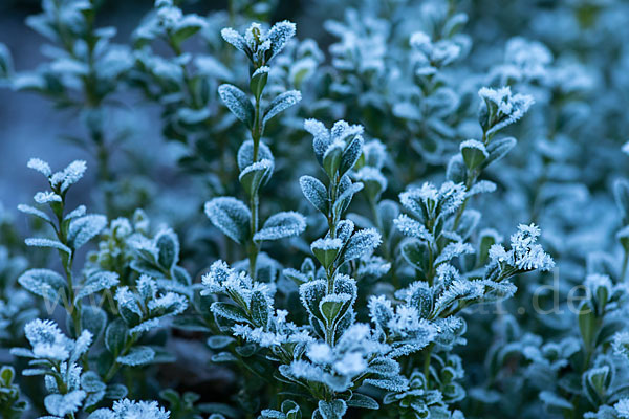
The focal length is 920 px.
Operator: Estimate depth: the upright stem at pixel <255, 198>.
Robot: 27.8cm
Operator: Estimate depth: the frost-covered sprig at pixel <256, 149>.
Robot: 27.3cm
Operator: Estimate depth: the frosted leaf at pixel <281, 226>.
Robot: 27.6cm
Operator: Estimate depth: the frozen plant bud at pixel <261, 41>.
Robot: 25.9cm
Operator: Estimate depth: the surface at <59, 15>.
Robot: 35.9cm
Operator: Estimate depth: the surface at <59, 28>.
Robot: 36.1cm
